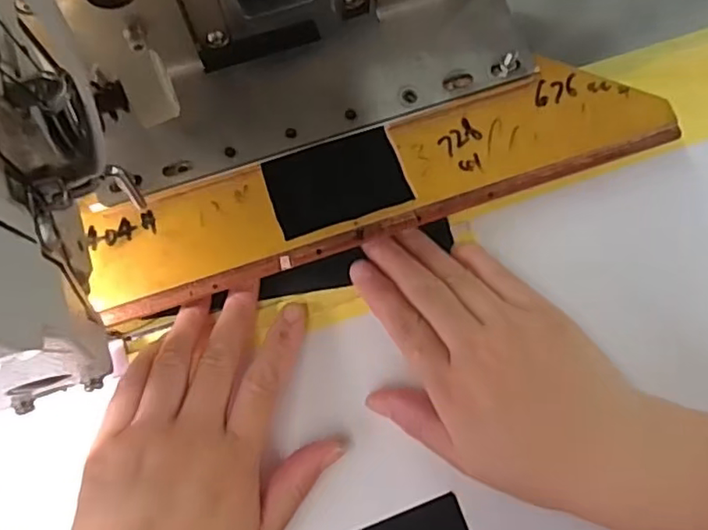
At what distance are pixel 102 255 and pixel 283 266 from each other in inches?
3.31

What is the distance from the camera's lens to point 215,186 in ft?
0.944

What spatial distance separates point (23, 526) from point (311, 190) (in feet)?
0.793

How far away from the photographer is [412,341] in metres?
0.269

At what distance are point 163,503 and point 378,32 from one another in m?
0.237

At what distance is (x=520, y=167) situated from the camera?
0.295 metres

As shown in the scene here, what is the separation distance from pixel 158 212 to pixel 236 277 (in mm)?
48

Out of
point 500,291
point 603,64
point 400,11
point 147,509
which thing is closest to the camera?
point 147,509

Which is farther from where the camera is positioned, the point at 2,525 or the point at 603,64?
the point at 603,64

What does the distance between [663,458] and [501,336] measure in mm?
79

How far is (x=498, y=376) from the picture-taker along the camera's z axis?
0.828ft

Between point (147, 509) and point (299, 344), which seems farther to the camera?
point (299, 344)

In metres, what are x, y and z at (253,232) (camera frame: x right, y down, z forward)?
(-0.048, -0.016, 0.288)

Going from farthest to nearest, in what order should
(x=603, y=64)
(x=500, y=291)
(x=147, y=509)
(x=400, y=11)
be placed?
1. (x=603, y=64)
2. (x=400, y=11)
3. (x=500, y=291)
4. (x=147, y=509)

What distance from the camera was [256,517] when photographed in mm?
255

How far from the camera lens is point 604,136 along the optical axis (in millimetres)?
298

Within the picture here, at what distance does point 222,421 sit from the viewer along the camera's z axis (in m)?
0.263

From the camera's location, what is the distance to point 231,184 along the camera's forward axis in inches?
11.35

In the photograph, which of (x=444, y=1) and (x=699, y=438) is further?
(x=444, y=1)

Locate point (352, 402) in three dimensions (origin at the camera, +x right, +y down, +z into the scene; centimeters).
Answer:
(-0.1, 6.7, 29.3)

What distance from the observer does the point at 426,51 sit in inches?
11.67

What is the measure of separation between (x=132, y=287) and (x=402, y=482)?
0.512 ft

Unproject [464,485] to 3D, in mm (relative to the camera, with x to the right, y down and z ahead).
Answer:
(52, 104, 283)
